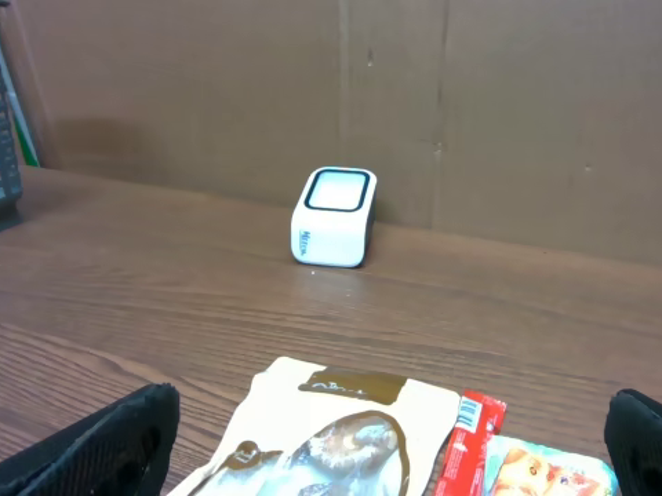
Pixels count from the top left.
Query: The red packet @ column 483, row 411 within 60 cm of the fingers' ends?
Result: yes
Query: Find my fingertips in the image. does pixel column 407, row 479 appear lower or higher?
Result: Pixel column 407, row 479 is lower in the image.
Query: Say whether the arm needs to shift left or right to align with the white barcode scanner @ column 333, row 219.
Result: Left, as far as I can tell.
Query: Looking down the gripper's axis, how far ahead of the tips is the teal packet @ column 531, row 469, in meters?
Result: Approximately 0.095 m.
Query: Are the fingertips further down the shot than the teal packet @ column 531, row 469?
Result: No.
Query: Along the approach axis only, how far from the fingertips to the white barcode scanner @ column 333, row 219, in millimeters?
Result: It's 410 mm.
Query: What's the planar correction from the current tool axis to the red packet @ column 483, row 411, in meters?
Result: It's 0.064 m right and 0.175 m down in the gripper's frame.
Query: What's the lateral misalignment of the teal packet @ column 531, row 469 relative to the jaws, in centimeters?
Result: From here, 7.2 cm right.
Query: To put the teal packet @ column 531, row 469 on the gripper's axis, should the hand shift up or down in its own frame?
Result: It's down in the gripper's frame.
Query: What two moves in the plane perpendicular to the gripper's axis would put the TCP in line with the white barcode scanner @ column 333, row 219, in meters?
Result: It's 0.074 m left and 0.116 m down.
